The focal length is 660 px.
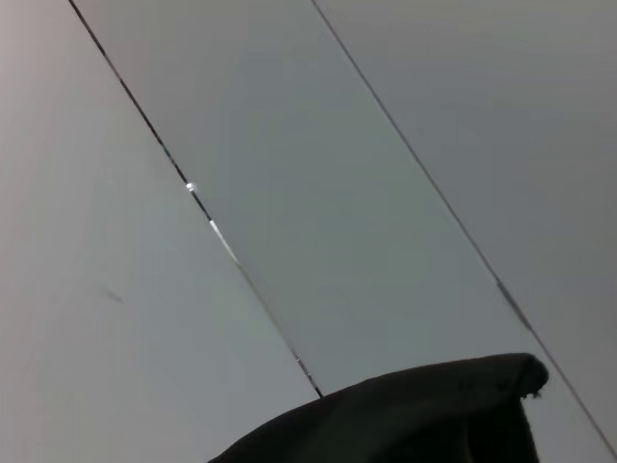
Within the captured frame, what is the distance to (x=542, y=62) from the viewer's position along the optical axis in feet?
1.494

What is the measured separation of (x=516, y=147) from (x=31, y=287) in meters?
0.570

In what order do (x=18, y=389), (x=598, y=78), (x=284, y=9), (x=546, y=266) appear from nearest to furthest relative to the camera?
(x=598, y=78) < (x=546, y=266) < (x=284, y=9) < (x=18, y=389)

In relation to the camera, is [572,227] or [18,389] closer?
[572,227]

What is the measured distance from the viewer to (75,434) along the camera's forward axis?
0.755 meters

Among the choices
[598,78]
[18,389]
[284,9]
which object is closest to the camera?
[598,78]

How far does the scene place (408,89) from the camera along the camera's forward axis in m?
0.546

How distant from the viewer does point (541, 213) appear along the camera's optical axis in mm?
501

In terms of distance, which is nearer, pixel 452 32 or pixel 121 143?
pixel 452 32

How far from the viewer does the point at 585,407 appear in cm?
54.2

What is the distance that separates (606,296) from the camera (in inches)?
19.29

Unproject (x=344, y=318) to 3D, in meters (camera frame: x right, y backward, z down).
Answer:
(0.041, -0.744, 0.098)

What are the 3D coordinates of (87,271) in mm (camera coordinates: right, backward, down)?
(-267, -816, 48)

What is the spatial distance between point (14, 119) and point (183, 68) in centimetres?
22.8

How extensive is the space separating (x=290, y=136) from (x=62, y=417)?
404mm

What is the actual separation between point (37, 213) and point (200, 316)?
0.230 meters

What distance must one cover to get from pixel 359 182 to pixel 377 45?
134 mm

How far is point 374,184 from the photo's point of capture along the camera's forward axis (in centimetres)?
61.9

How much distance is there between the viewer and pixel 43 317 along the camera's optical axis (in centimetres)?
78.0

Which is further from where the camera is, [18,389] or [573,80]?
[18,389]

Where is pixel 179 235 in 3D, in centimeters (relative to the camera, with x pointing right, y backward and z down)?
(-16.8, -87.5, 0.6)

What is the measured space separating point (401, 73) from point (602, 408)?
31.5 cm

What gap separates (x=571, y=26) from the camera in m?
0.433
